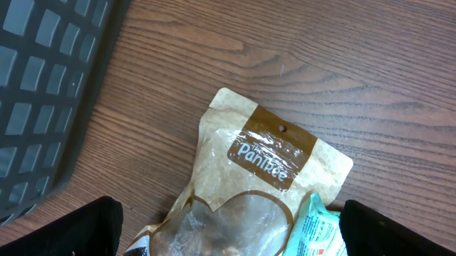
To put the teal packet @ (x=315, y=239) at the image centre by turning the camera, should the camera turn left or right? Right.
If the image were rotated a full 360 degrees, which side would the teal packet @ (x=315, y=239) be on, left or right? Right.
